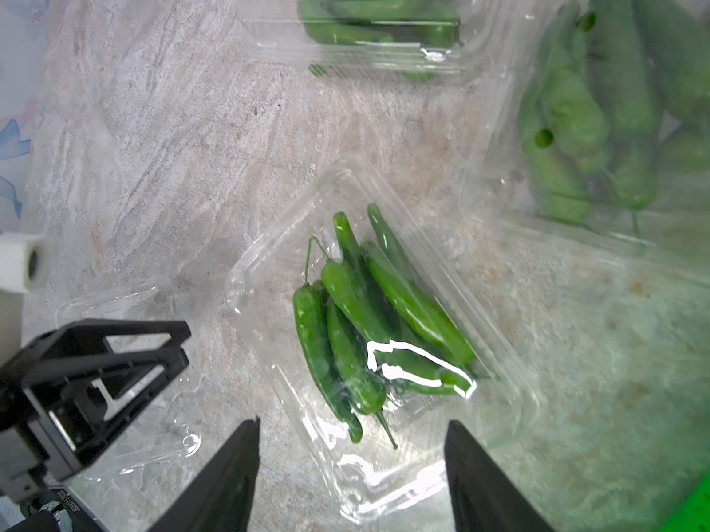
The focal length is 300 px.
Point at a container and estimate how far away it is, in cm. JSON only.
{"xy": [380, 479], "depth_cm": 23.2}
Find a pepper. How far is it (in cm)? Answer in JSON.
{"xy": [368, 394], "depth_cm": 19.6}
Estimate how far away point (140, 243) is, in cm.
34.3
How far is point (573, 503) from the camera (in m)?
0.186
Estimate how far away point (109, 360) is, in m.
0.187
